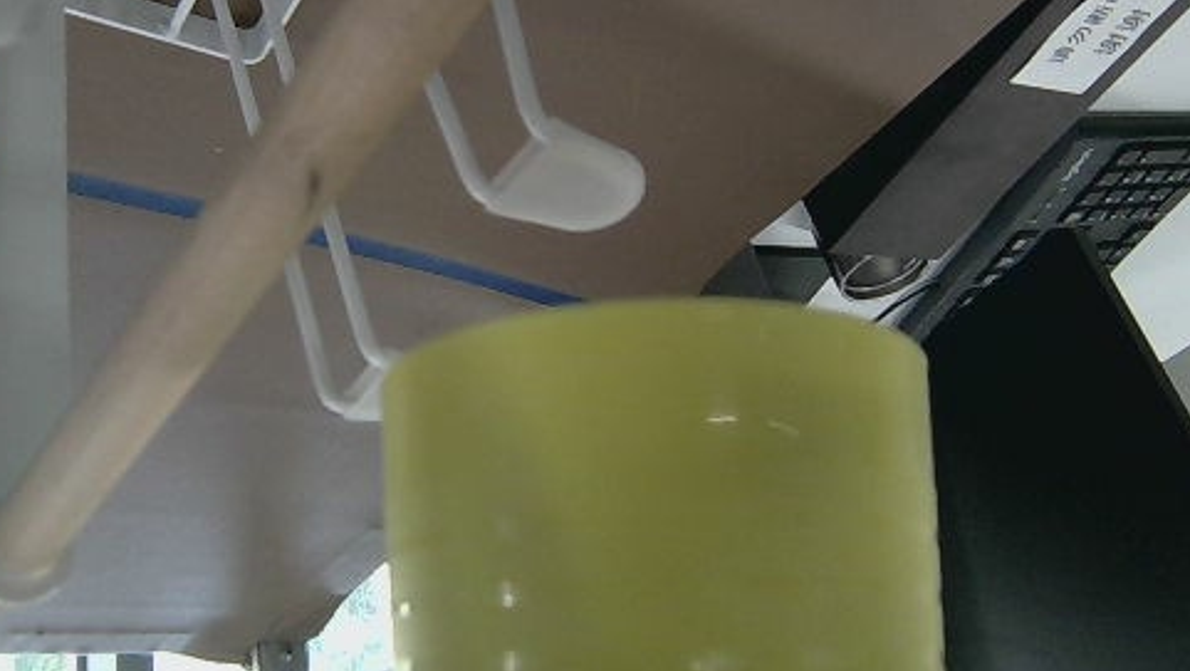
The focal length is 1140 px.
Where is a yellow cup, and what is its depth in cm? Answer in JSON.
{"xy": [664, 506], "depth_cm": 10.8}
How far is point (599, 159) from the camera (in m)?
0.184
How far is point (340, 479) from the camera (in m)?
0.589
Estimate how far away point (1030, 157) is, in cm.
58.1
